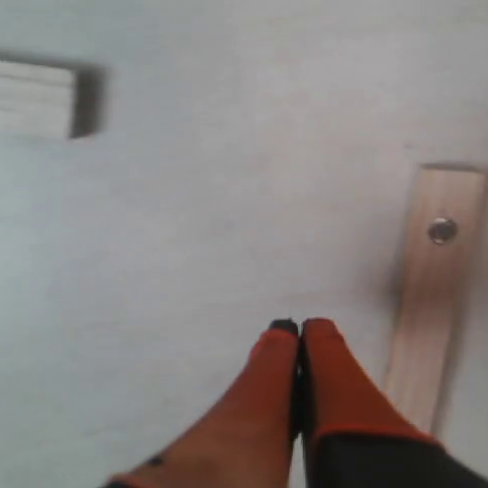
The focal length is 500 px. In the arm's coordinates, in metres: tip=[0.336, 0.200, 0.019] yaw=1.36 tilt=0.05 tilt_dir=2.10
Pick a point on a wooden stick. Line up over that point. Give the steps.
Wooden stick: pixel (449, 193)
Going straight down, the gripper lands at: (296, 286)
Gap right in the image ≈ 0.046 m
Gap up in the image ≈ 0.030 m
Image right, in the arm's axes = (cos(yaw), sin(yaw)) = (cos(1.36), sin(1.36)) = (0.209, 0.978)
Image up, in the arm's axes = (-sin(yaw), cos(yaw)) = (-0.978, 0.209)
Move = gap right × image right + gap up × image up = 0.046 × (0.209, 0.978) + 0.030 × (-0.978, 0.209) = (-0.020, 0.051) m
New position = tip + move = (0.336, 0.200) + (-0.020, 0.051) = (0.316, 0.251) m
Length of the move = √((-0.020)² + 0.051²) = 0.055 m
Lined up before the move (within 0.02 m)? 0.055 ≥ 0.02, so no
